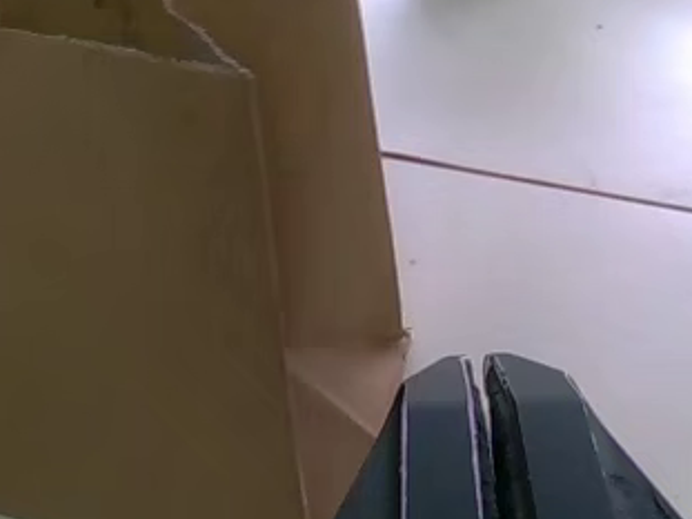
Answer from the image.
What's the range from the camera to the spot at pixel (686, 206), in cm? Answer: 33.3 centimetres.
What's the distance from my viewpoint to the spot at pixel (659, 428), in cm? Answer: 26.1 centimetres.
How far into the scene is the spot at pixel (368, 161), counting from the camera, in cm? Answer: 21.3 centimetres.
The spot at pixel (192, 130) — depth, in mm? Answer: 167 millimetres.
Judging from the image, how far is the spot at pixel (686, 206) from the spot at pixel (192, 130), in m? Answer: 0.231 metres.
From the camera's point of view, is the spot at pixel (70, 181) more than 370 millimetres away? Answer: No.
